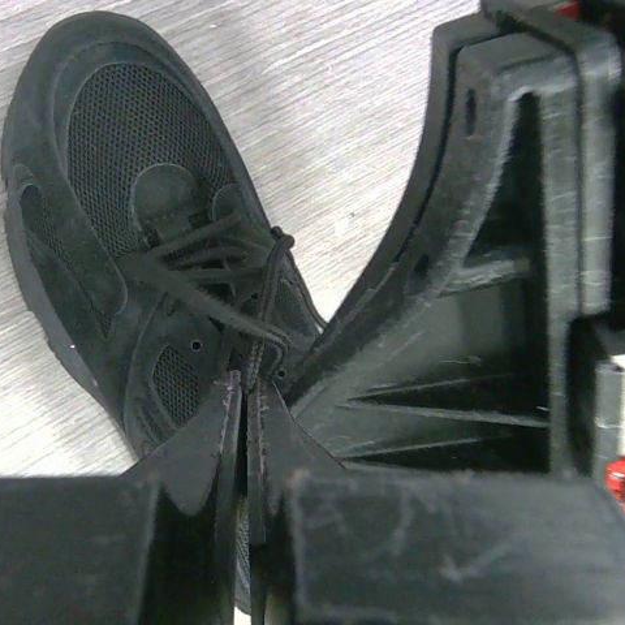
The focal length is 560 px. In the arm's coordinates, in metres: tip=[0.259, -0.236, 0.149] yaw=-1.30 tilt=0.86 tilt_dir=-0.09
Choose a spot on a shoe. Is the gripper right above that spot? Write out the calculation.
Shoe: pixel (164, 292)
Where the gripper would land: (181, 353)
Offset right in the image: about -0.005 m
Offset up in the image: about 0.021 m
Image right, in the arm's axes = (cos(yaw), sin(yaw)) = (cos(-1.30), sin(-1.30)) = (0.267, -0.964)
Image up, in the arm's axes = (-sin(yaw), cos(yaw)) = (0.964, 0.267)
Move = offset right * image right + offset up * image up = -0.005 * (0.267, -0.964) + 0.021 * (0.964, 0.267) = (0.019, 0.010) m
Goal = tip + move = (0.259, -0.236) + (0.019, 0.010) = (0.278, -0.226) m
Distance to move = sqrt(0.019^2 + 0.010^2) = 0.021 m
Lined up (within 0.02 m)? 0.021 >= 0.02, so no
